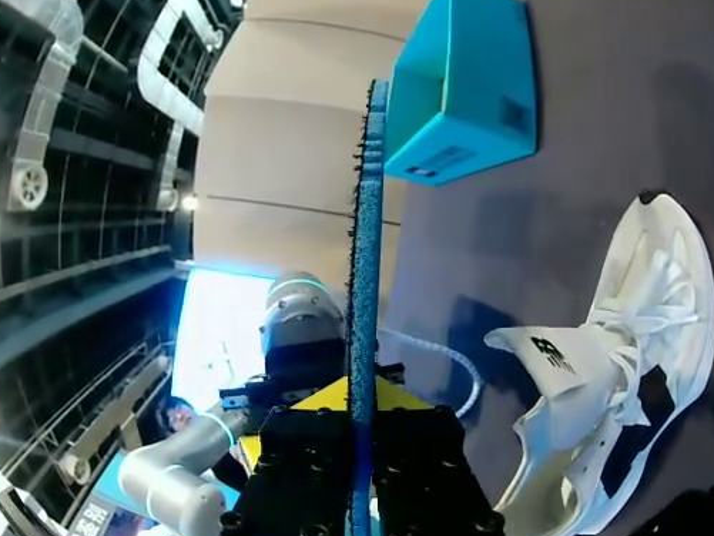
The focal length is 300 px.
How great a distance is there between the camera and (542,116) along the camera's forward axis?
0.303 m

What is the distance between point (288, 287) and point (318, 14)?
7.329ft

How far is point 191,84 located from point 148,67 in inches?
55.58

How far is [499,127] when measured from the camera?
0.307 m

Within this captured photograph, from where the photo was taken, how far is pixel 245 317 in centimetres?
178.9

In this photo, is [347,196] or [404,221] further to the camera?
[347,196]

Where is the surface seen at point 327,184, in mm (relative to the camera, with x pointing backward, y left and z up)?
(-1812, 187, 518)

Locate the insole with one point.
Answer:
(365, 244)

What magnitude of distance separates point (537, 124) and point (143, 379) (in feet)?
24.859

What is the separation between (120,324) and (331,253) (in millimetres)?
5438

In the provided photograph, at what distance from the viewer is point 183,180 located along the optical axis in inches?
223.85

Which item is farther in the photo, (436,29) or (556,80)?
(436,29)

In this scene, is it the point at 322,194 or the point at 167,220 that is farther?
the point at 167,220

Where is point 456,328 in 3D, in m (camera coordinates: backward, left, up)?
(-0.490, -0.171, -0.104)

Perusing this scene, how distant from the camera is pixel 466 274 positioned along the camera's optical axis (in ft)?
1.582

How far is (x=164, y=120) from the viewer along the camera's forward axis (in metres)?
4.855

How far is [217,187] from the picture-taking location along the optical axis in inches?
68.81

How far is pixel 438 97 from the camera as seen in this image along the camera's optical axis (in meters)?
0.651
